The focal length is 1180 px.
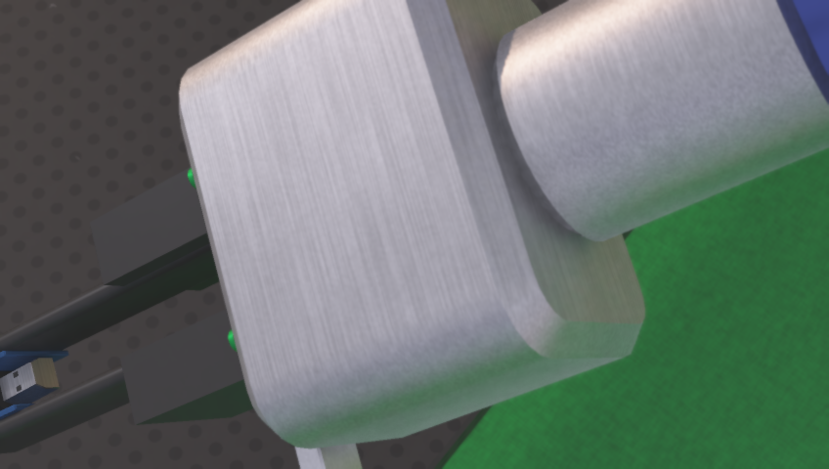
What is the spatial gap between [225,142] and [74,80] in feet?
1.086

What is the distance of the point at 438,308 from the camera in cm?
19.7

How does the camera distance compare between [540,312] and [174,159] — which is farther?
[174,159]

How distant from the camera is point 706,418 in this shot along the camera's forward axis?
1.364 meters

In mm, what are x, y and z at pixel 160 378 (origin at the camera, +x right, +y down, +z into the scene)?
(-53, 30, 246)

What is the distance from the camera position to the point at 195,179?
232 millimetres

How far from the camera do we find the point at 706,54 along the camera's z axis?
185 millimetres

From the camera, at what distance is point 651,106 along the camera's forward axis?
0.624 feet

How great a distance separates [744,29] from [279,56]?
8.4cm

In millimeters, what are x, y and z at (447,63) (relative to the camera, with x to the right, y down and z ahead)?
(6, -29, 203)

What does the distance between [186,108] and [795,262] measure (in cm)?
130.9

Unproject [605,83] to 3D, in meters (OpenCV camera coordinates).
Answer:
(0.031, -0.025, 0.193)

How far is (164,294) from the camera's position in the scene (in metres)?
0.273

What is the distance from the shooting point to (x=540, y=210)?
0.676ft

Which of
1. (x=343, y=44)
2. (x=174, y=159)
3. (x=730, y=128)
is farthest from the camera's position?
(x=174, y=159)

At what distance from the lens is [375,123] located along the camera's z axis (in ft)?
0.676

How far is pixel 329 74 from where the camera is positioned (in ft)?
0.696

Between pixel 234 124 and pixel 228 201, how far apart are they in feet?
0.048

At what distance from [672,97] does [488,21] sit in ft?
0.148

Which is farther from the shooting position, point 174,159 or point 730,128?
point 174,159

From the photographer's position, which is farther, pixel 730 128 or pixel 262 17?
pixel 262 17

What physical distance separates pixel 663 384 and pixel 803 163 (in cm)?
34.6

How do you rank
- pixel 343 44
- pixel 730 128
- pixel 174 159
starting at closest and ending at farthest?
pixel 730 128
pixel 343 44
pixel 174 159
